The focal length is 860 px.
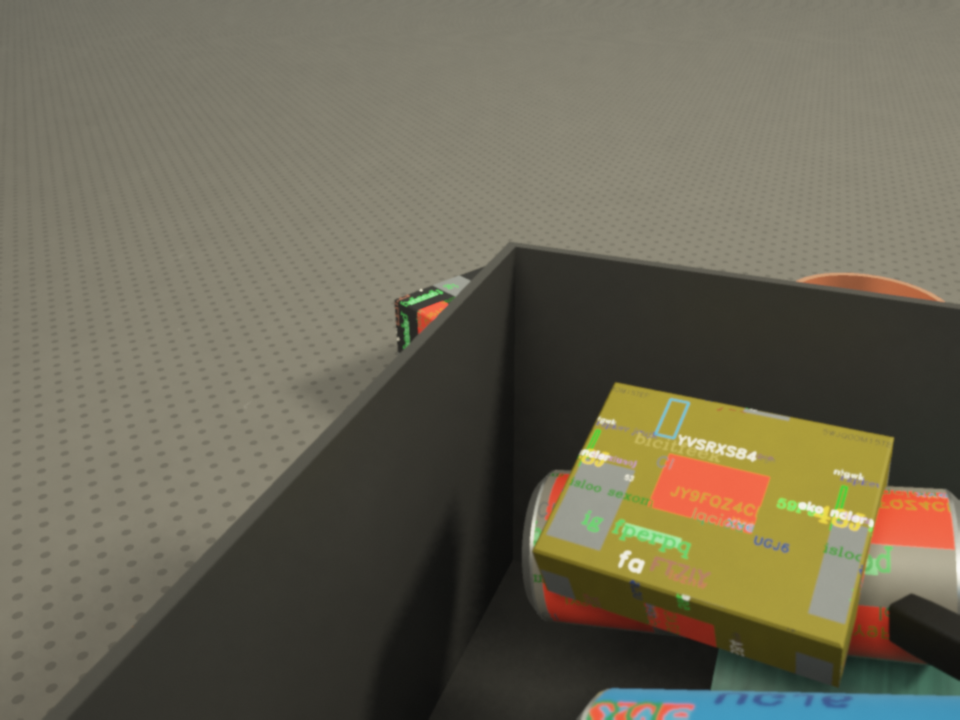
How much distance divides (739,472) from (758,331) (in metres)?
0.080

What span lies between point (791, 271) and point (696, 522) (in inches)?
21.04

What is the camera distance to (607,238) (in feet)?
2.645

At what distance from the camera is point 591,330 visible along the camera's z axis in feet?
1.155

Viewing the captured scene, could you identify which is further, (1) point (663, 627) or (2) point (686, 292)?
(2) point (686, 292)

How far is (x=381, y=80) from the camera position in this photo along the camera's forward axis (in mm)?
1416

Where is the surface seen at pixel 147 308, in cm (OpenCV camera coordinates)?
(-26.5, -4.1, 68.9)

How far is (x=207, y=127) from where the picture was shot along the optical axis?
117.1 centimetres

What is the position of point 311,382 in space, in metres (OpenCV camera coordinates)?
(-0.114, 0.015, 0.587)

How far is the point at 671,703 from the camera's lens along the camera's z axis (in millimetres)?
164

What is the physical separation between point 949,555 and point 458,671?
20.6 centimetres

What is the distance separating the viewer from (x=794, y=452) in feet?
0.868

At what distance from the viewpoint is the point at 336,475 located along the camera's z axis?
0.237 metres

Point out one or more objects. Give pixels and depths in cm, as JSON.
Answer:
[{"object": "box", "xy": [721, 526], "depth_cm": 25.4}]

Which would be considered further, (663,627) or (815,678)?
(663,627)

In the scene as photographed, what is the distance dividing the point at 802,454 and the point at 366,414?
13.2cm

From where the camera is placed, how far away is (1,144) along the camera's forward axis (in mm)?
1110

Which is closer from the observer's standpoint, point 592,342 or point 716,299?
point 716,299
